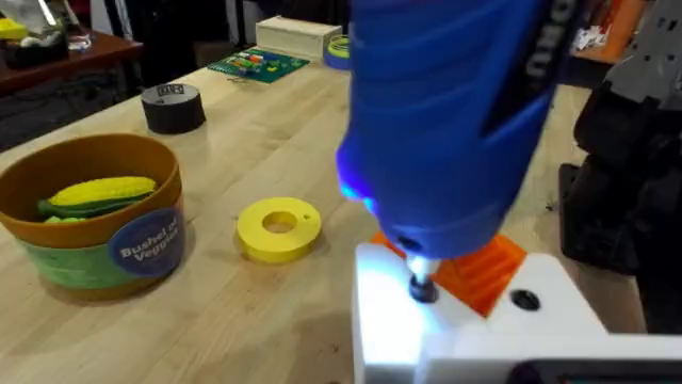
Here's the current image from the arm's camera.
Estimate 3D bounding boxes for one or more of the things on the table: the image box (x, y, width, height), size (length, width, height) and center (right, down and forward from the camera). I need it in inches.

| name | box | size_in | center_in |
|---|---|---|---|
| yellow ring | [237, 197, 85, 66] | [3.3, 3.3, 0.6] | [-2.6, 1.6, 16.2] |

